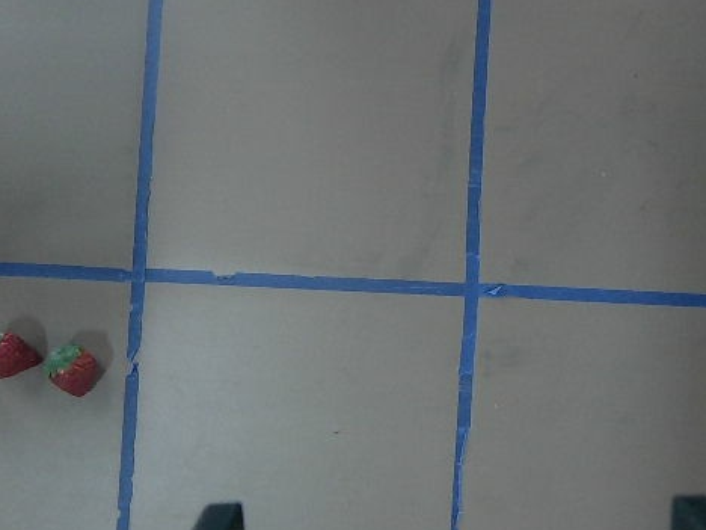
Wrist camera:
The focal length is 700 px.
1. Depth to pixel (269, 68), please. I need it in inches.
20.5 in or so.
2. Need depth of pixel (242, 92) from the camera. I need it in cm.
I'd estimate 52.2 cm.
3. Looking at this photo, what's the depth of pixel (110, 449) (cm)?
Estimated at 51.9 cm.
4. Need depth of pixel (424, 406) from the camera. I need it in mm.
It's roughly 508 mm from the lens.
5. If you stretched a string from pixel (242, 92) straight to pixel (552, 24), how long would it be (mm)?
That's roughly 235 mm.
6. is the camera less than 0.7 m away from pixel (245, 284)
yes
